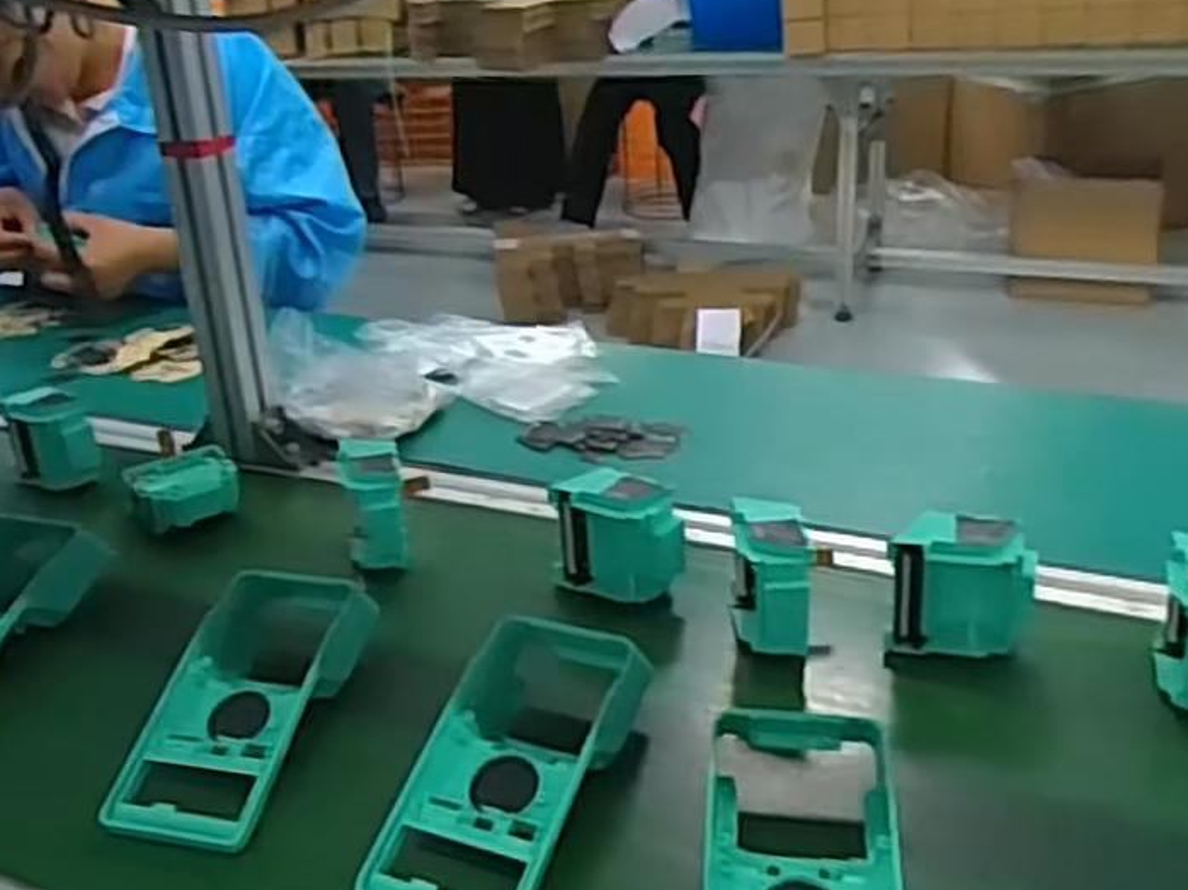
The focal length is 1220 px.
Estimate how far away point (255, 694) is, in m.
0.649
